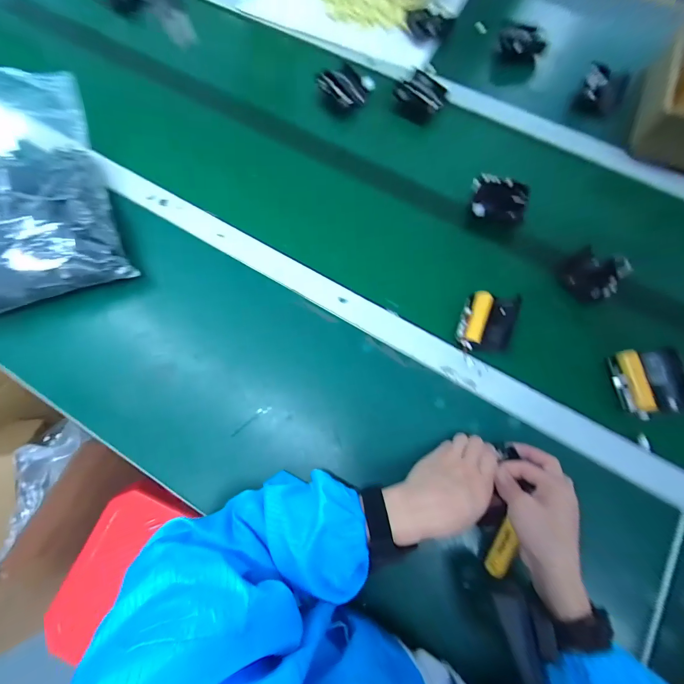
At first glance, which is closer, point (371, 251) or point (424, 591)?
point (424, 591)

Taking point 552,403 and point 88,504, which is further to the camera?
point 88,504

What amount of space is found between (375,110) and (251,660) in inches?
28.16

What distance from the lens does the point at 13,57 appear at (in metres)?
0.80

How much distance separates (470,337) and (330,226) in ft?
1.16

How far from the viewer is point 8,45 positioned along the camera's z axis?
78.8 cm

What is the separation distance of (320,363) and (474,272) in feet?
0.98

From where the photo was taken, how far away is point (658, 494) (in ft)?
1.33

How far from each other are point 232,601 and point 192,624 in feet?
0.09

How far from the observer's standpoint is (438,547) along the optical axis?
39.5 centimetres

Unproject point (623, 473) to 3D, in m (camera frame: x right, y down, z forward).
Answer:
(0.337, 0.157, 0.408)

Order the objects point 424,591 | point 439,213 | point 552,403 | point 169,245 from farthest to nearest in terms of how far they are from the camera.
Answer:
point 439,213 > point 169,245 > point 552,403 > point 424,591

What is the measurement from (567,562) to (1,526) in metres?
1.05

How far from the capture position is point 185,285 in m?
0.52

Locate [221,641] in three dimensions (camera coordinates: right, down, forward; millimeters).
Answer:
(-78, 193, 220)

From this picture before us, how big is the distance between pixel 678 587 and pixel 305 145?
0.80 m

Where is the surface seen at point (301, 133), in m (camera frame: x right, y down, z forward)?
(-0.073, -0.374, 0.612)

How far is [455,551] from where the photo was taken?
1.285ft

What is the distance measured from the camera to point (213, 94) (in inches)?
23.34

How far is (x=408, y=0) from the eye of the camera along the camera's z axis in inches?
25.62

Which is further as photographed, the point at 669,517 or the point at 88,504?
the point at 88,504

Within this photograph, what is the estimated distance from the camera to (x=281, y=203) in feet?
2.15

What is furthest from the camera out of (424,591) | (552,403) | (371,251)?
(371,251)
